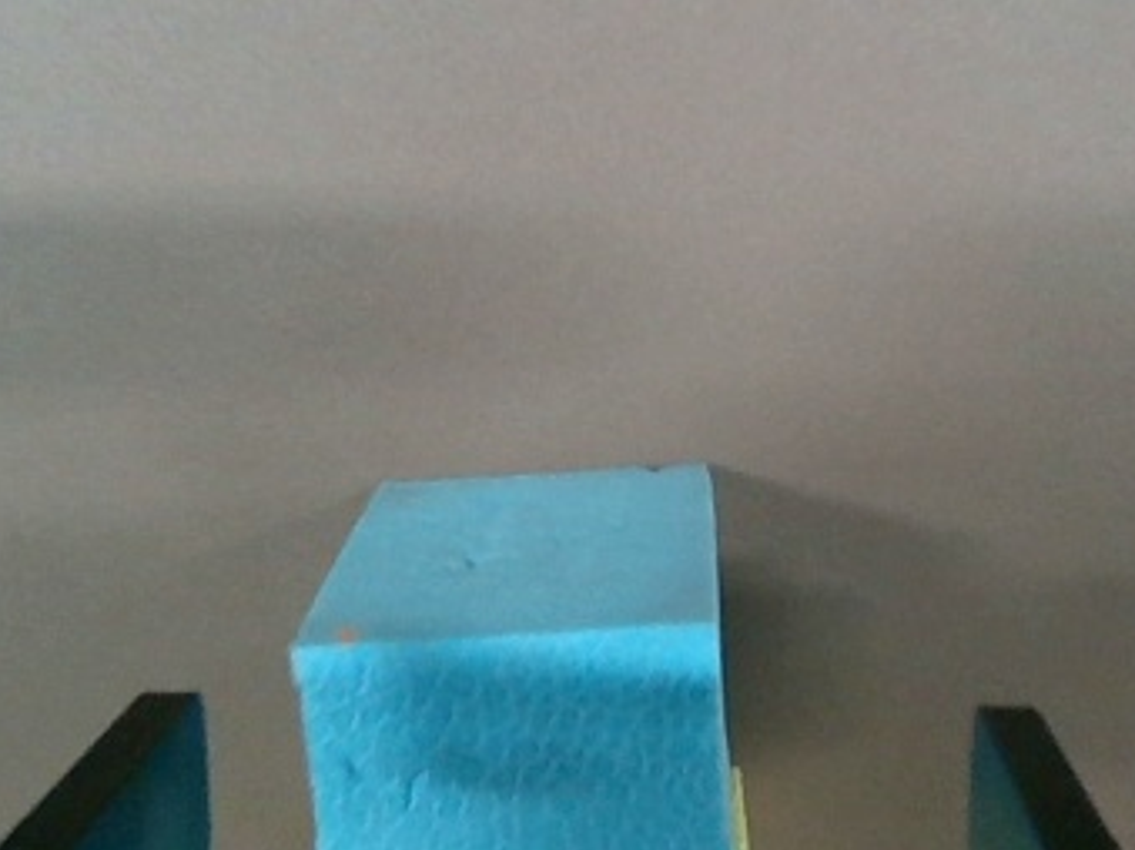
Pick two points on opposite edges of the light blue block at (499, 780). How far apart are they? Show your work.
Real span ≈ 5.8 cm
Opposite edges: (313, 796), (730, 762)
Span in pixels = √((730 - 313)² + (796 - 762)²) = 418 px
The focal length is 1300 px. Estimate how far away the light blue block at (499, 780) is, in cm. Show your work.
Depth = focal length × real span / span in pixels = 1300 × 5.8 / 418 = 18.0 cm
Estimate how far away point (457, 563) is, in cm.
19.6
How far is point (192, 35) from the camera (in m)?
0.21
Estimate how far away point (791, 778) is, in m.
0.24
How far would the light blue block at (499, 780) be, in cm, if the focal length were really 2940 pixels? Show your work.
Depth = focal length × real span / span in pixels = 2940 × 5.8 / 418 = 40.8 cm
